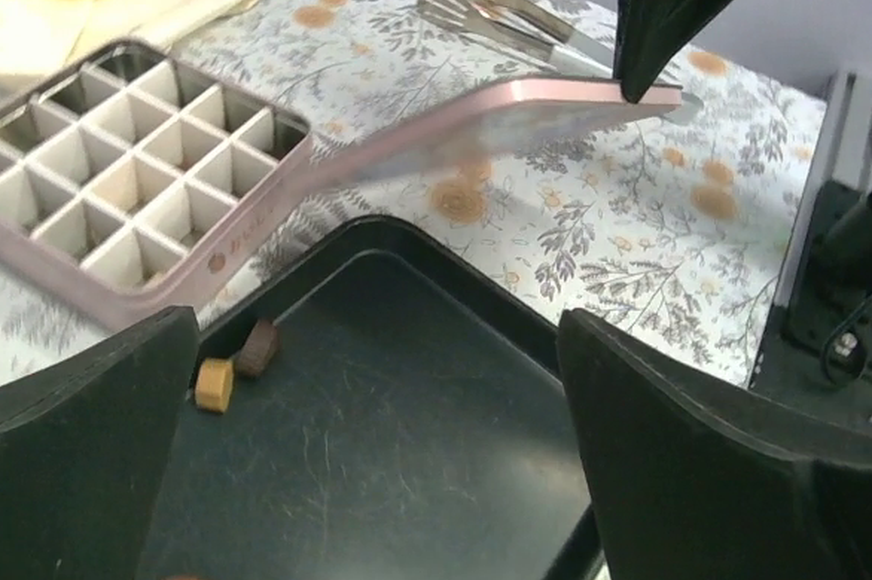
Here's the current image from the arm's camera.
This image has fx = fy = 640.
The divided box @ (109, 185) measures 19.2 cm across.
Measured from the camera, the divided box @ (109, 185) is 39.9 cm away.
